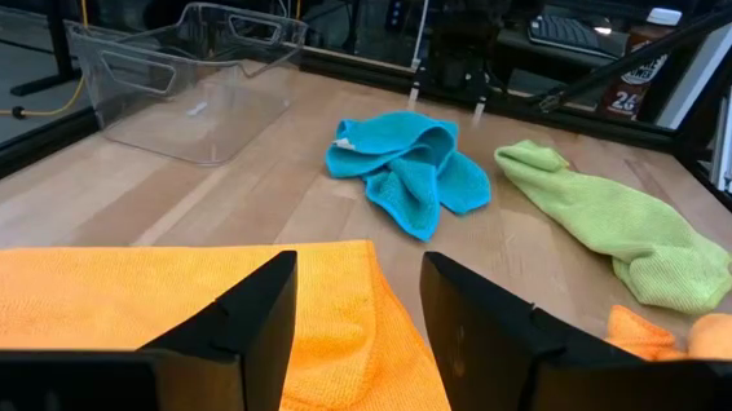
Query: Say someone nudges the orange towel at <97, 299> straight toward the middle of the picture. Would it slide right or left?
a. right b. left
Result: a
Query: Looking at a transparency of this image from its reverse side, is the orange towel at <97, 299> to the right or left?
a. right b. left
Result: a
